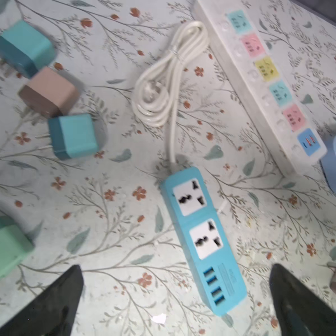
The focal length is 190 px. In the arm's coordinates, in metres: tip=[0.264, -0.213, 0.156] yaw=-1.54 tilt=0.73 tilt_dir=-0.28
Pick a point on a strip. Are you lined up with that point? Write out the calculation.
Strip: at (199, 233)
Where the gripper would land if it went straight down: (140, 240)
Offset right in the picture: about 0.064 m
Offset up in the picture: about 0.009 m
Picture right, in the arm's axes = (cos(yaw), sin(yaw)) = (cos(-1.54), sin(-1.54)) = (0.031, -1.000)
Picture up, in the arm's axes = (-sin(yaw), cos(yaw)) = (1.000, 0.031)
Move = offset right * picture right + offset up * picture up = 0.064 * (0.031, -1.000) + 0.009 * (1.000, 0.031) = (0.011, -0.064) m
Target = tip + move = (0.264, -0.213) + (0.011, -0.064) = (0.275, -0.277) m
Length of the move = sqrt(0.011^2 + (-0.064)^2) = 0.065 m
Lined up (within 0.02 m)? 0.065 >= 0.02, so no
